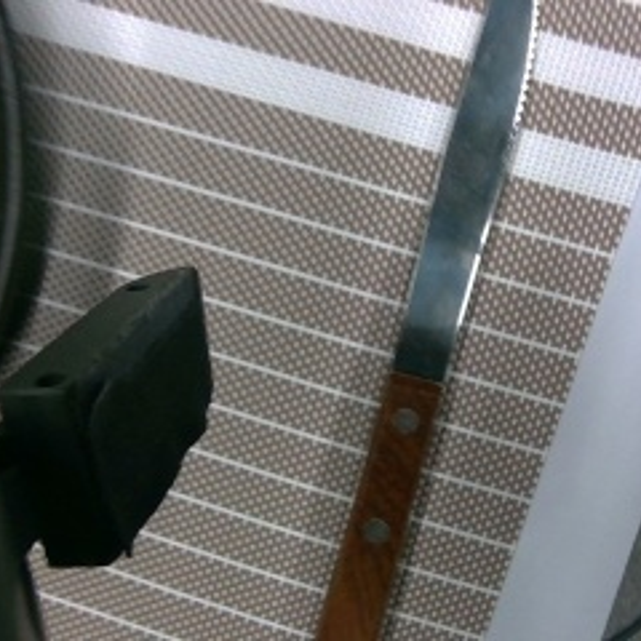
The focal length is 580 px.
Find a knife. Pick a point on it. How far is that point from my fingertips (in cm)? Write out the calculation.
Where the fingertips would meet: at (452, 331), depth ≈ 11.2 cm
Knife: at (436, 332), depth ≈ 13.8 cm
Forward = object depth − fingertip depth = 13.8 − 11.2 = 2.6 cm
Right of the fingertips ≈ -0.1 cm
Down from the fingertips ≈ 0.1 cm
Total distance = √(forward² + right² + down²) = √(2.6² + (-0.1)² + 0.1²) = 2.6 cm
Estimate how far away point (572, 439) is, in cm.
14.4
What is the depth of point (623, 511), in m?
0.146
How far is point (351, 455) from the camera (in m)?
0.148
